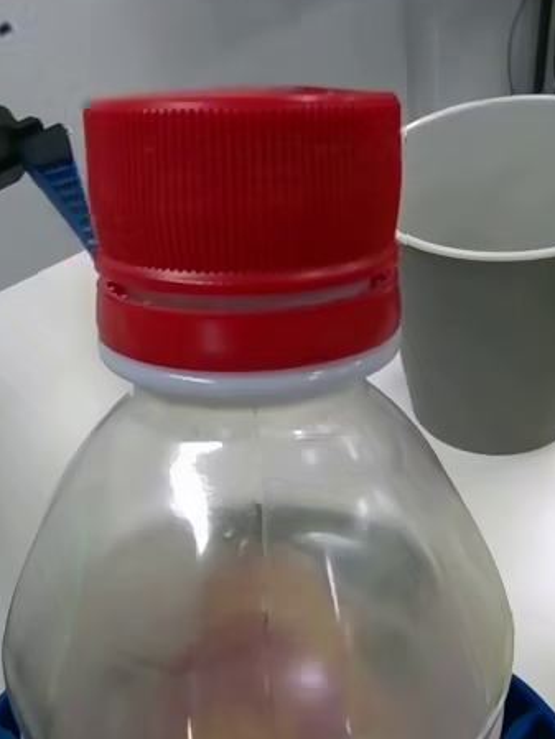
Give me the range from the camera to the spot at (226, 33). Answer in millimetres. Approximately 1742 millimetres.
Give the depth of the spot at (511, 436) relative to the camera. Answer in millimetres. Approximately 545 millimetres.
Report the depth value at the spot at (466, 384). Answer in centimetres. Approximately 50.9 centimetres.
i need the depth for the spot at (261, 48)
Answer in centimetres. Approximately 180.9 centimetres.
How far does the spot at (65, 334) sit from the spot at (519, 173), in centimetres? Approximately 55.5 centimetres.
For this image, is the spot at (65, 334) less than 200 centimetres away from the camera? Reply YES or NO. YES.
